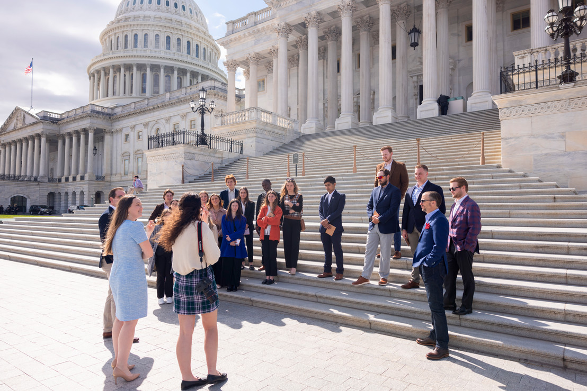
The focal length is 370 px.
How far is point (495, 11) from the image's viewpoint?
25.7m

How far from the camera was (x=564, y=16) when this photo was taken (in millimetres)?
11148

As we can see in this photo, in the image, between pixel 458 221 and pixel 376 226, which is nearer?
pixel 458 221

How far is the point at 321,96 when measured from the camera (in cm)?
3556

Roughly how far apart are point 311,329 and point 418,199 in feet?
9.05

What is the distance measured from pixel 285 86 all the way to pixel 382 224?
26.2m

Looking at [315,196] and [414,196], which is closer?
[414,196]

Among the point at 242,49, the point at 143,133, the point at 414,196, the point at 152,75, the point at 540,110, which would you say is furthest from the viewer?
the point at 152,75

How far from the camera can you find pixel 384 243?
21.1 ft

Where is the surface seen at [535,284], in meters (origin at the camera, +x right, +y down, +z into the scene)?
(3.67, 1.35, 5.64)

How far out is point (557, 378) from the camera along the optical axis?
395 cm

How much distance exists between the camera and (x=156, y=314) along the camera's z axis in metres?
6.57

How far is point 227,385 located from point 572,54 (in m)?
15.9

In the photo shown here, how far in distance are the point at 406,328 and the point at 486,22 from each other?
2282cm

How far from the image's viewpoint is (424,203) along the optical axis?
4.80 meters

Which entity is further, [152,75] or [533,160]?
[152,75]

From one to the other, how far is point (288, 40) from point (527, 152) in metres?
28.0

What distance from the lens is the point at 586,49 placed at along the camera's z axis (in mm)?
12914

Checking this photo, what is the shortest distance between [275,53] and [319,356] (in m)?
33.2

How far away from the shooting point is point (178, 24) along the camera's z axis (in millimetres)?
78875

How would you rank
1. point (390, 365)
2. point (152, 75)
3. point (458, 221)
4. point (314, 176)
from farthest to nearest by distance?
point (152, 75)
point (314, 176)
point (458, 221)
point (390, 365)

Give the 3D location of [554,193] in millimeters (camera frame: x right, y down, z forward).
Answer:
(6525, -40, 9281)

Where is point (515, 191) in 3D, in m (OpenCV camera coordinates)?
(5.74, -0.11, 9.59)
